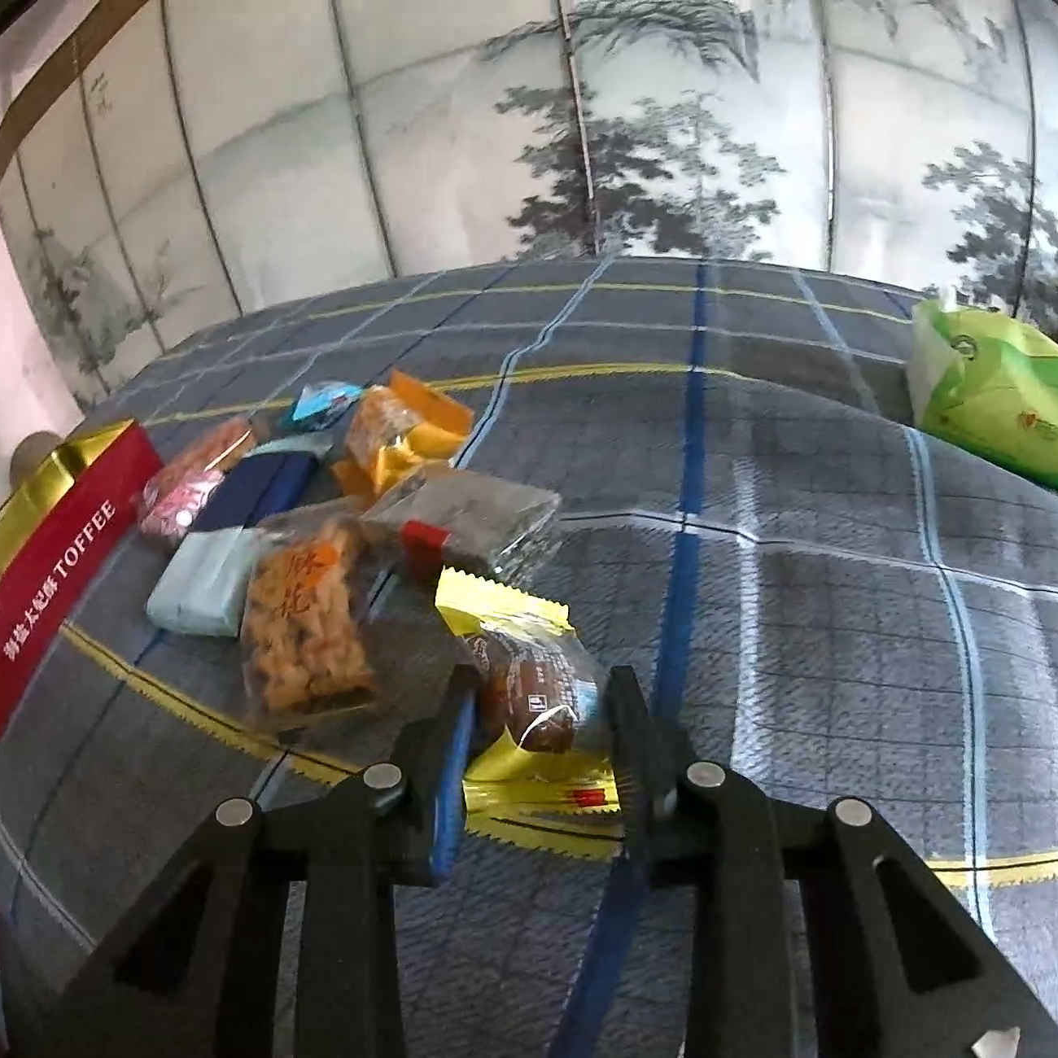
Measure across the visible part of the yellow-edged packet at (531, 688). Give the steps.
Real span ≈ 2.8 cm
Endpoints: (479, 697), (603, 678)
Span in pixels = √((603 - 479)² + (697 - 678)²) = 125 px
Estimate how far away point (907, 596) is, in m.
0.137
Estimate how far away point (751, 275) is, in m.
0.417
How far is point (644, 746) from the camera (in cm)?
8.8
